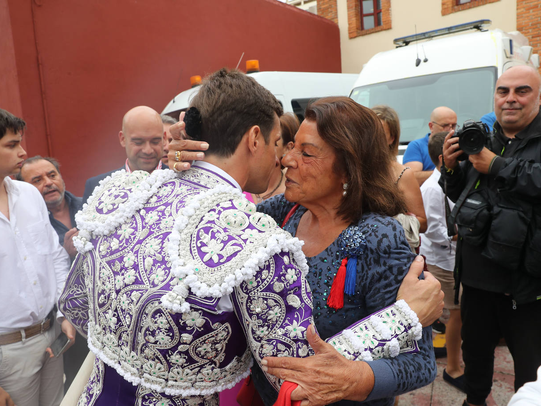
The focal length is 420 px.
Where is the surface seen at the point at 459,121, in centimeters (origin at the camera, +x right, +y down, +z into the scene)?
(237, -103, 529)

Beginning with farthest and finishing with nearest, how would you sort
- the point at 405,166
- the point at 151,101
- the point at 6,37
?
the point at 151,101, the point at 6,37, the point at 405,166

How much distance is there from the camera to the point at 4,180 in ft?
8.40

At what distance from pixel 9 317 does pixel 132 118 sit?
182 cm

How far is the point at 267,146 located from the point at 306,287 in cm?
57

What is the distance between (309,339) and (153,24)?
7.93 m

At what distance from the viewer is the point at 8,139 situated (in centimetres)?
243

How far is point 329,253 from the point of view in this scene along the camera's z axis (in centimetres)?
162

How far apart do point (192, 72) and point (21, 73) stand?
3390 mm

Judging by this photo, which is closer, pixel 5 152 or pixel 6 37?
pixel 5 152

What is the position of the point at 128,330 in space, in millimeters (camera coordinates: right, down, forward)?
(-420, 377, 1254)

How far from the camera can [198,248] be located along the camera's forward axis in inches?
45.6

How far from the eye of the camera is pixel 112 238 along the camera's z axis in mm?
1346

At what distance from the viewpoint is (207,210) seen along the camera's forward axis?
123cm

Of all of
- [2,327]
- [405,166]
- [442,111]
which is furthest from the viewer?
[442,111]

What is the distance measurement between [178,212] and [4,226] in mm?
1628

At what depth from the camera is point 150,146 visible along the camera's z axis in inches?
140

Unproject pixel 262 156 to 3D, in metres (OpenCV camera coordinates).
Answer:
(-0.03, -0.17, 1.54)

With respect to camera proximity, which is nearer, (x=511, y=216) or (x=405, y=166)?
(x=511, y=216)

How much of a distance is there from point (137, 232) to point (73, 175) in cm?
609

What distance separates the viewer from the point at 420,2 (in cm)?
1255

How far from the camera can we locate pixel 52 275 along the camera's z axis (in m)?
2.59

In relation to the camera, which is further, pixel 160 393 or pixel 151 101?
pixel 151 101
